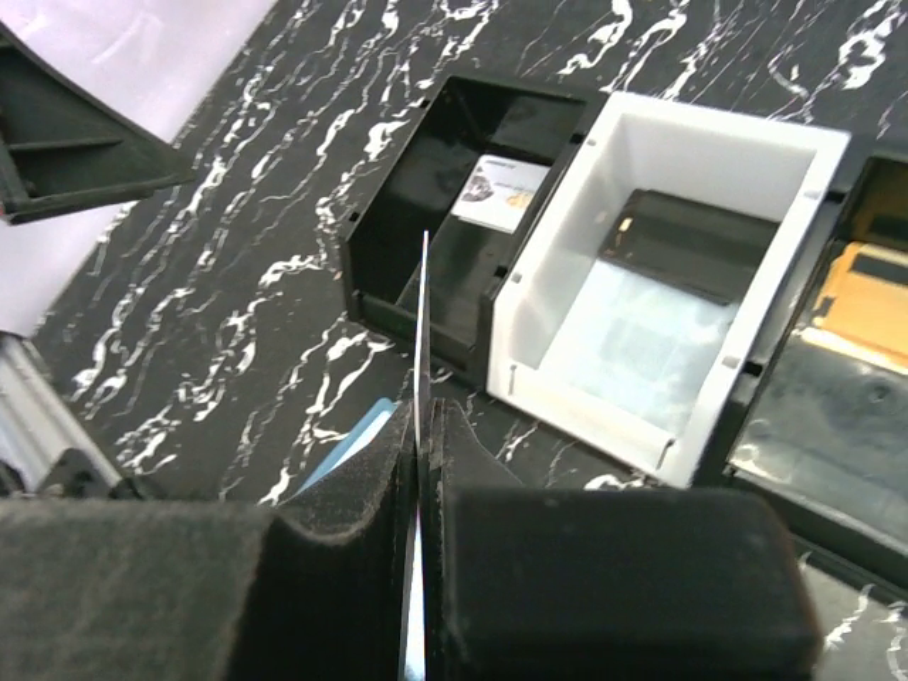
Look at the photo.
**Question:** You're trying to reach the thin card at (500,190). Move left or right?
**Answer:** right

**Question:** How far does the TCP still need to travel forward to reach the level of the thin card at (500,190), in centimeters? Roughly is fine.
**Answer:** 27

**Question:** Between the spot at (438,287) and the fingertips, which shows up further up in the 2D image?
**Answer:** the spot at (438,287)

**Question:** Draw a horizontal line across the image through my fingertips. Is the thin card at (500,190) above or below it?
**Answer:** above

